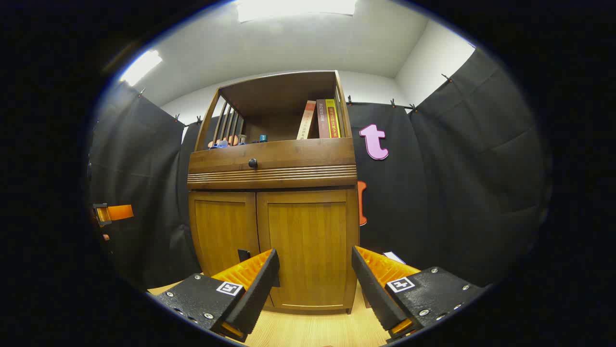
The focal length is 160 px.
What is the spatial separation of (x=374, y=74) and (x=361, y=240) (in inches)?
110.00

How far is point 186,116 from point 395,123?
9.207ft

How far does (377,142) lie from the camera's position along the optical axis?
102.3 cm

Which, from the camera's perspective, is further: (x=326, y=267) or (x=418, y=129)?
(x=418, y=129)

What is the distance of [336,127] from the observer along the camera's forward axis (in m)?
0.632

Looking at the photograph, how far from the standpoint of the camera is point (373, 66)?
5.885ft

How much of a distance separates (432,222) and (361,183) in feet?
2.108

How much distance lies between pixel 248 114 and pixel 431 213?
152.0 centimetres

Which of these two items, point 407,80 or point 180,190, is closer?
point 180,190

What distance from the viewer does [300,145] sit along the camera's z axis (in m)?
0.456

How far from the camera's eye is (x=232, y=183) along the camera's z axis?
0.431 m

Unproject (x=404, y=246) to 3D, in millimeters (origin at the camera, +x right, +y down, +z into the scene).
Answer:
(668, 550, 824)

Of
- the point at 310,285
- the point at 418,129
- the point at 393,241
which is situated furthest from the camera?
the point at 418,129

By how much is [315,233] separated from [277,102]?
84.7 cm

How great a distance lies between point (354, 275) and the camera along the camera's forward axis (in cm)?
37.0

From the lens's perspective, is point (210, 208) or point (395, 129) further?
point (395, 129)

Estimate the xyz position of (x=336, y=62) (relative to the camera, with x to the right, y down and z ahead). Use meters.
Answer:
(0.435, -2.098, 1.821)

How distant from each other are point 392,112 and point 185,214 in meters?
1.991

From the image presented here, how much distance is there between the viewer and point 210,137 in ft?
3.382

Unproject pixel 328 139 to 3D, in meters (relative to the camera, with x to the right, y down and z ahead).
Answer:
(0.059, -0.132, 0.456)

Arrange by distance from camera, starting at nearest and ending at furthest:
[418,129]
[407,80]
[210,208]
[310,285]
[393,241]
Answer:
[310,285] → [210,208] → [393,241] → [418,129] → [407,80]

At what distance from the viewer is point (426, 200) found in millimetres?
861

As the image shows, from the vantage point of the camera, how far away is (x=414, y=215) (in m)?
0.859
